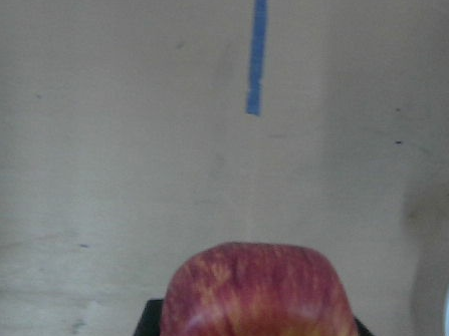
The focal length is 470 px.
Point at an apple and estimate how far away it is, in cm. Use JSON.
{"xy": [258, 321], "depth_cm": 11.8}
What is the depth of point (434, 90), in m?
0.333
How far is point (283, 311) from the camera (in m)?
0.119
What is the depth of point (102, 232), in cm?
33.6
